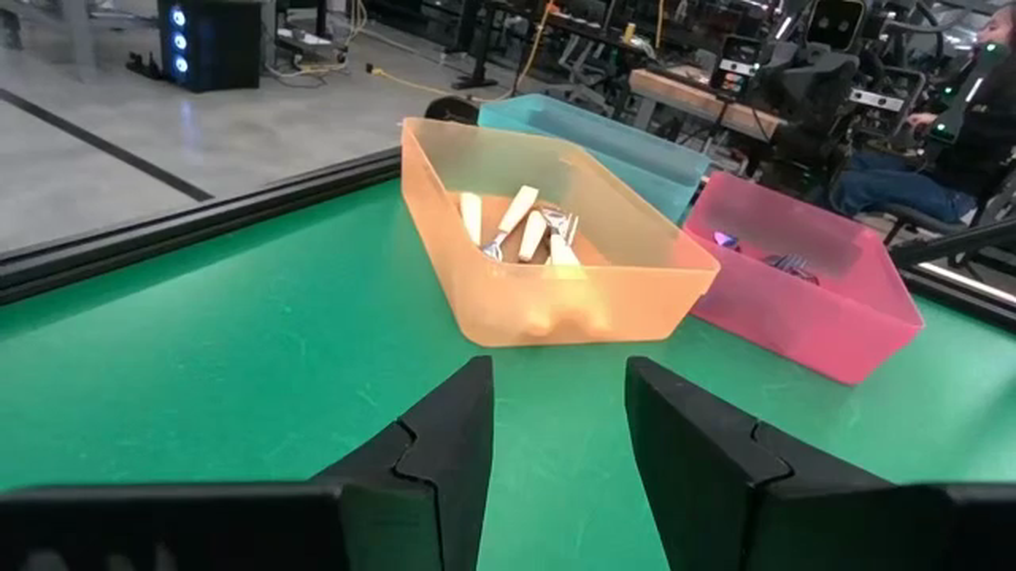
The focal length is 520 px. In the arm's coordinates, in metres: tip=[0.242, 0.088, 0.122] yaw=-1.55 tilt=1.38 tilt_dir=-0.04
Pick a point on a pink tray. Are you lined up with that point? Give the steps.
Pink tray: pixel (837, 324)
Where the gripper would land, going straight down: below the picture
Error right in the picture ~ 0.257 m
Error up in the picture ~ 0.222 m
Picture right, in the arm's axes = (cos(yaw), sin(yaw)) = (cos(-1.55), sin(-1.55)) = (0.021, -1.000)
Picture up, in the arm's axes = (-sin(yaw), cos(yaw)) = (1.000, 0.021)
Move = error right * picture right + error up * picture up = 0.257 * (0.021, -1.000) + 0.222 * (1.000, 0.021) = (0.227, -0.252) m
Target = tip + move = (0.242, 0.088) + (0.227, -0.252) = (0.469, -0.164) m
Length of the move = sqrt(0.227**2 + (-0.252)**2) = 0.339 m
Lined up (within 0.02 m)? 0.339 >= 0.02, so no
